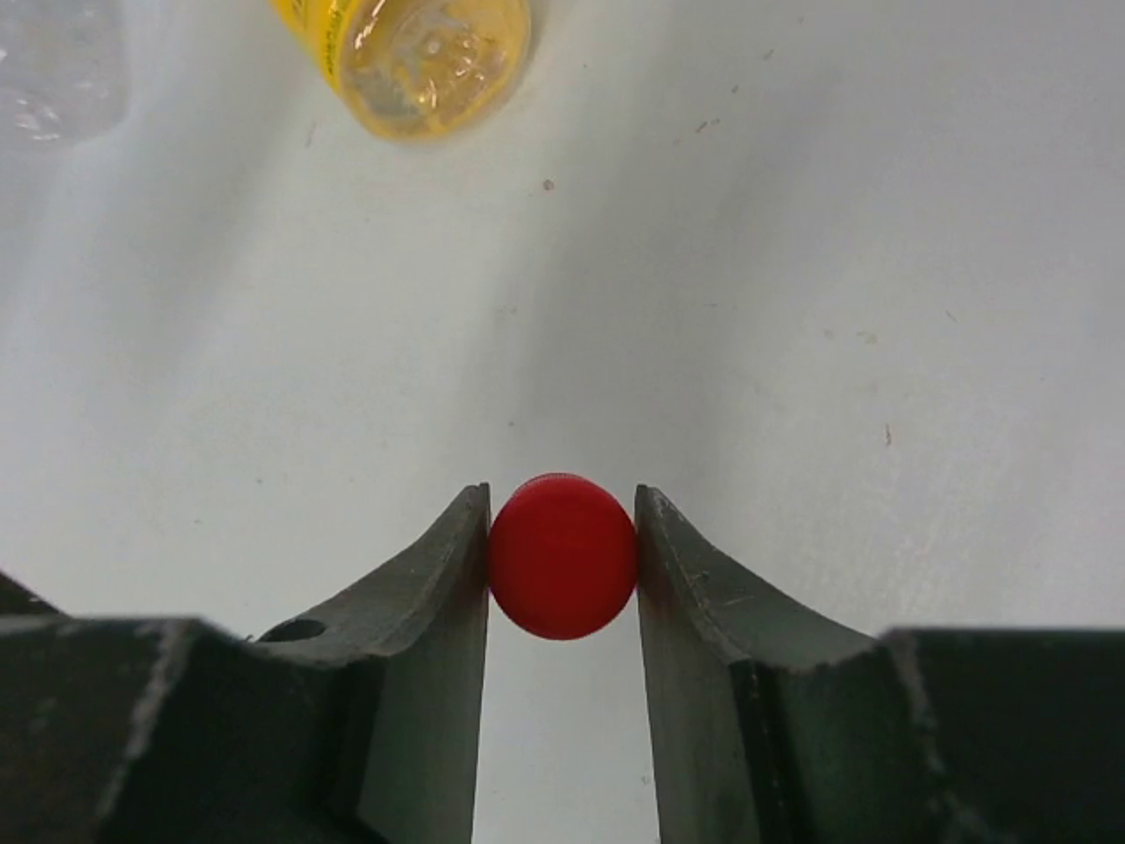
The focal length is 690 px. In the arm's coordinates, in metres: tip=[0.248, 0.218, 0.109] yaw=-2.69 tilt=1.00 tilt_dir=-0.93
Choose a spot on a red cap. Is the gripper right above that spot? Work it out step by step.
Red cap: pixel (565, 537)
Spot straight below the gripper: (564, 503)
Offset right in the image ≈ 0.006 m
Offset up in the image ≈ -0.006 m
Image right, in the arm's axes = (cos(yaw), sin(yaw)) = (cos(-2.69), sin(-2.69)) = (-0.900, -0.436)
Image up, in the arm's axes = (-sin(yaw), cos(yaw)) = (0.436, -0.900)
Move = offset right × image right + offset up × image up = 0.006 × (-0.900, -0.436) + (-0.006) × (0.436, -0.900) = (-0.008, 0.003) m
Target = tip + move = (0.248, 0.218) + (-0.008, 0.003) = (0.240, 0.221) m
Distance to move = √((-0.008)² + 0.003²) = 0.009 m
Lined up (within 0.02 m)? 0.009 < 0.02, so yes
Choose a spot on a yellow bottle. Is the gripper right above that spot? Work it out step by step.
Yellow bottle: pixel (419, 65)
Spot straight below the gripper: (564, 503)
Offset right in the image ≈ -0.061 m
Offset up in the image ≈ 0.137 m
Image right, in the arm's axes = (cos(yaw), sin(yaw)) = (cos(-2.69), sin(-2.69)) = (-0.900, -0.436)
Image up, in the arm's axes = (-sin(yaw), cos(yaw)) = (0.436, -0.900)
Move = offset right × image right + offset up × image up = -0.061 × (-0.900, -0.436) + 0.137 × (0.436, -0.900) = (0.115, -0.097) m
Target = tip + move = (0.248, 0.218) + (0.115, -0.097) = (0.363, 0.121) m
Distance to move = √(0.115² + (-0.097)²) = 0.150 m
Lined up (within 0.02 m)? 0.150 ≥ 0.02, so no
